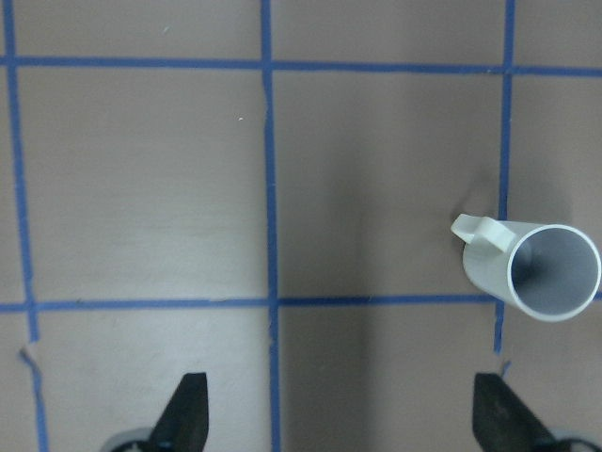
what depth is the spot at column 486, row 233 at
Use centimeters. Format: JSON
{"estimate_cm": 37.7}
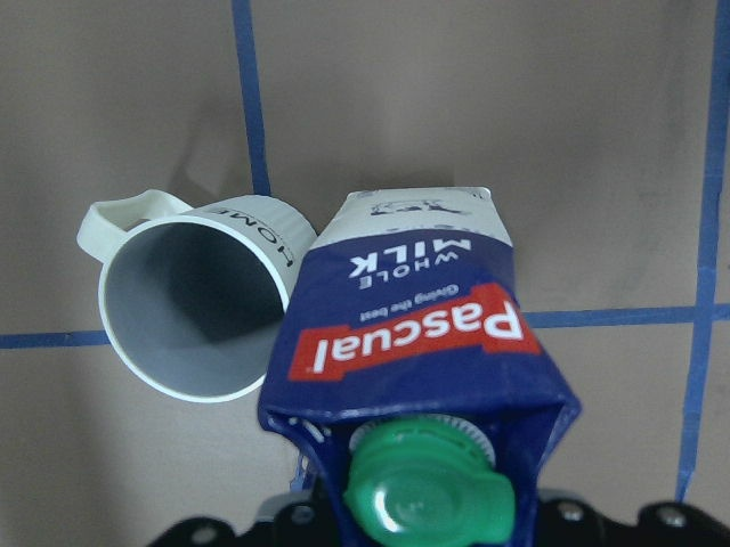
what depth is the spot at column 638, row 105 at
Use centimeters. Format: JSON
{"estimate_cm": 27.0}
